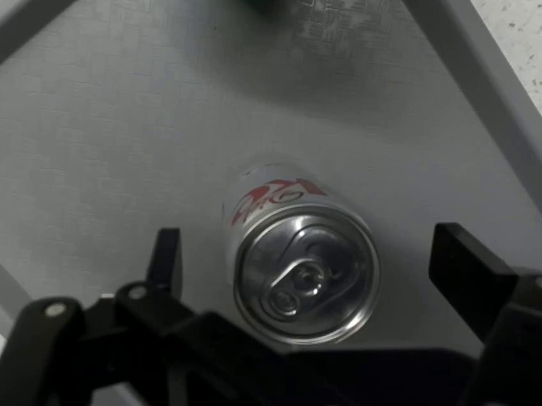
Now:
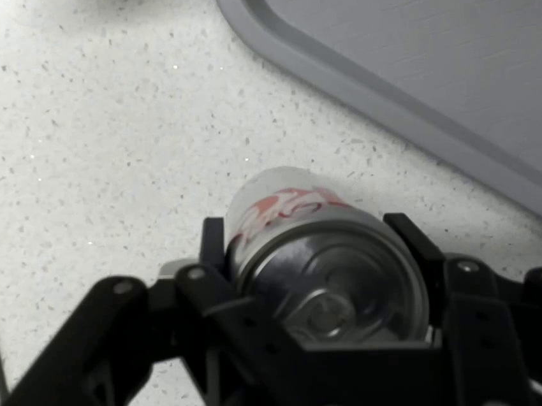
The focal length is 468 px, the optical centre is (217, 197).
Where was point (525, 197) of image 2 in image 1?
hidden
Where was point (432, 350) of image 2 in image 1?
on the gripper
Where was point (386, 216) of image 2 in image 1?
moved
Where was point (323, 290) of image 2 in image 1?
moved
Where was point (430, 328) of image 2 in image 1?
on the gripper
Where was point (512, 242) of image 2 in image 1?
hidden
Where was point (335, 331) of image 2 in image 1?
moved
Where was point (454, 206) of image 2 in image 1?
hidden
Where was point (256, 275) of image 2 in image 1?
moved
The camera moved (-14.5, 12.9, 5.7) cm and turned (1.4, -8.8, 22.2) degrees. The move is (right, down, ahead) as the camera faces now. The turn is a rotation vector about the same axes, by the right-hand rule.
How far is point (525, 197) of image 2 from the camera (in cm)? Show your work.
Match in image 1: hidden, so can't triangulate
Depth by eye ≈ 22.2 cm
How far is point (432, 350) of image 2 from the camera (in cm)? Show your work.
Match in image 1: it moves with the camera, so can't triangulate
Depth by eye ≈ 9.8 cm
